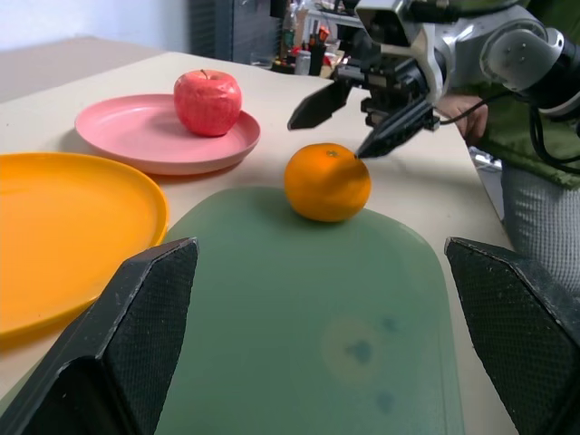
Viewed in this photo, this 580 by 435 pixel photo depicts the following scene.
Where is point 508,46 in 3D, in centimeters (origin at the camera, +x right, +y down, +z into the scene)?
(18.2, -14.5, 29.4)

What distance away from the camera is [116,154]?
327 millimetres

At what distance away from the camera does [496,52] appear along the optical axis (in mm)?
298

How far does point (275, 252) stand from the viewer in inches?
10.84

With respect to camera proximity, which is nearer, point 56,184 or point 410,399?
point 410,399

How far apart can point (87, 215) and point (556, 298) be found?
0.30 meters

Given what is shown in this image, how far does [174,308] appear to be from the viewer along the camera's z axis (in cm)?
8.2

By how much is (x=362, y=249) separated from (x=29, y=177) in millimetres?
294

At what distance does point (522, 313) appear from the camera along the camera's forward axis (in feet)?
0.23

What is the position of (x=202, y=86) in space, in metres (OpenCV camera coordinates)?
(-0.098, -0.148, 0.395)

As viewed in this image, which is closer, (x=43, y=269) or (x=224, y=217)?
(x=43, y=269)

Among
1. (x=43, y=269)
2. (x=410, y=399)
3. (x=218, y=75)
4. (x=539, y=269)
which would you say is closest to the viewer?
(x=539, y=269)

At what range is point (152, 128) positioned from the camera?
0.42 metres

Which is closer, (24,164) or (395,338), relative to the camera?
(395,338)

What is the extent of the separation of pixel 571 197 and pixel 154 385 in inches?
31.34

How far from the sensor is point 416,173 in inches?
16.91

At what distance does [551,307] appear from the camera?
0.06 m

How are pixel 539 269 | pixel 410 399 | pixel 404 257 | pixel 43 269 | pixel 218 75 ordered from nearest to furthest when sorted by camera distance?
pixel 539 269, pixel 410 399, pixel 43 269, pixel 404 257, pixel 218 75

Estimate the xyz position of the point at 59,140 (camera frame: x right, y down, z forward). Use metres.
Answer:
(-0.251, -0.087, 0.384)

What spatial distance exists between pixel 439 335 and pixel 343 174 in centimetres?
14.0

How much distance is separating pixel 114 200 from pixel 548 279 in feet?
1.00

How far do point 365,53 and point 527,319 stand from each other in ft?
0.94

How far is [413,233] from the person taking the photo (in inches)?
12.60
